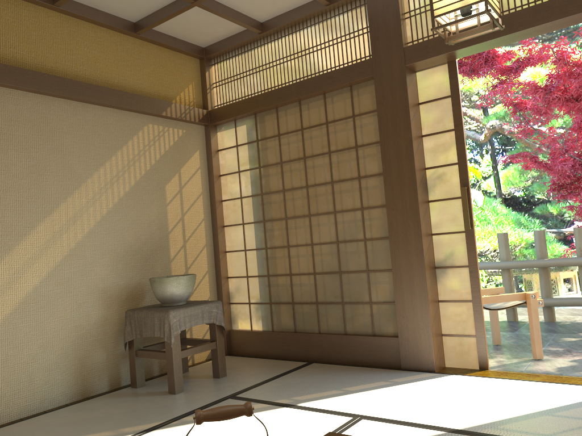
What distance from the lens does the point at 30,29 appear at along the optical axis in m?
3.65

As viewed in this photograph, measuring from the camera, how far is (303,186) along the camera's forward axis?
4.36m

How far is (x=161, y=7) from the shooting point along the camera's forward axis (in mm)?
4093

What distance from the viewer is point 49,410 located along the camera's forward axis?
11.3ft

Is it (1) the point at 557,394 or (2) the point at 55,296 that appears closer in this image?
(1) the point at 557,394

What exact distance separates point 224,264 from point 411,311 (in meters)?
1.95

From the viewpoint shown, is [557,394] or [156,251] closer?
[557,394]

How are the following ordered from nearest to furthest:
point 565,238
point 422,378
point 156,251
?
point 422,378, point 156,251, point 565,238

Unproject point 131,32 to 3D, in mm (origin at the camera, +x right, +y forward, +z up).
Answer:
(-1353, 4277, 1575)

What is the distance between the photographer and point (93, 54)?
4038 millimetres

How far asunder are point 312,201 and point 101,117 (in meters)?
1.84

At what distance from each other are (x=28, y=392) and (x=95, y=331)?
0.60 meters

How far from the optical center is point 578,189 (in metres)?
5.88

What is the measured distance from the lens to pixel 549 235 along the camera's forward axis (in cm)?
876

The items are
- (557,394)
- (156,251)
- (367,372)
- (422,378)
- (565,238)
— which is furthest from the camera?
(565,238)

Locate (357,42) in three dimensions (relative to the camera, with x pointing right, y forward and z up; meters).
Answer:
(0.53, 4.03, 1.40)

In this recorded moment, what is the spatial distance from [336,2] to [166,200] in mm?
2202

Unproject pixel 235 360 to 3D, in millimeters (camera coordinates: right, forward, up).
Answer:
(-493, 4481, -1271)

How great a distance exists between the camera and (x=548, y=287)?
5.66 meters

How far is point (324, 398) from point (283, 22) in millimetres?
3088

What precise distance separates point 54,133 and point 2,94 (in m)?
0.42

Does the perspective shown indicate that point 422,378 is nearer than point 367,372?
Yes

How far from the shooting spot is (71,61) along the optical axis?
3.87m
